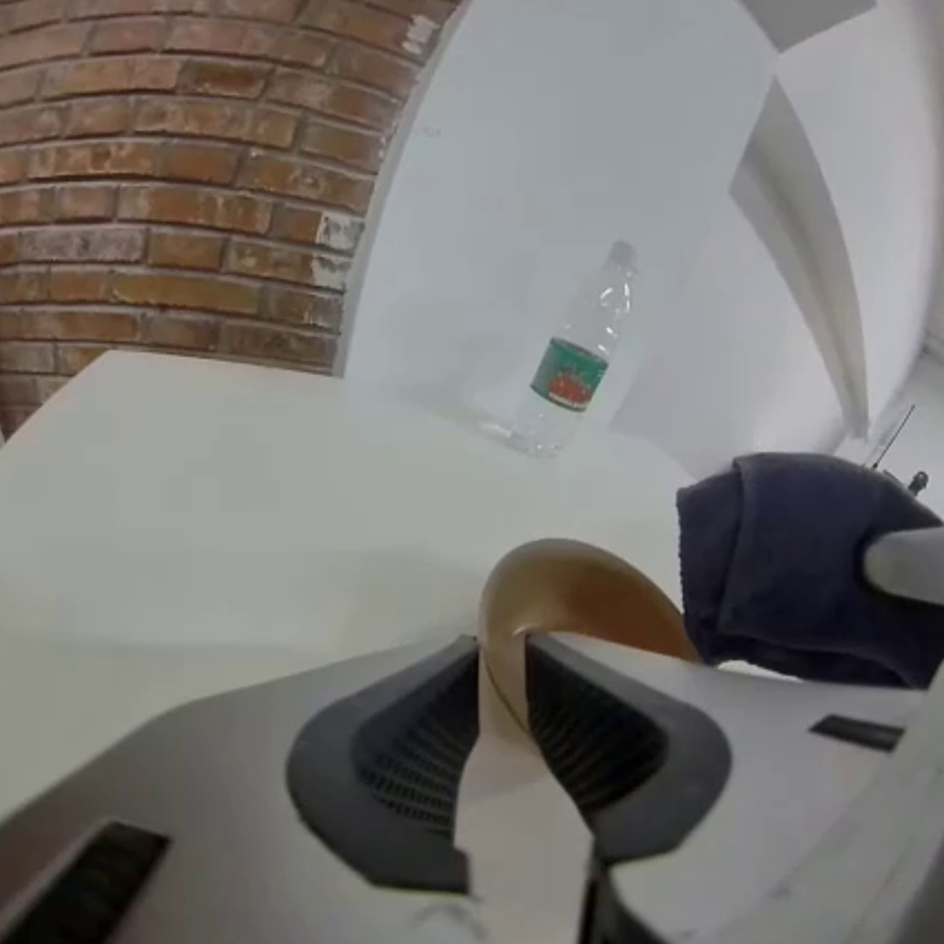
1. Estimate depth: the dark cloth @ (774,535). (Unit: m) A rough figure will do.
0.10 m
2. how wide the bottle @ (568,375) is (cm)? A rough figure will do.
6 cm
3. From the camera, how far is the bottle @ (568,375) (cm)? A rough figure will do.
30 cm
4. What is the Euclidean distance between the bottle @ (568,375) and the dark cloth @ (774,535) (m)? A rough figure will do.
0.23 m
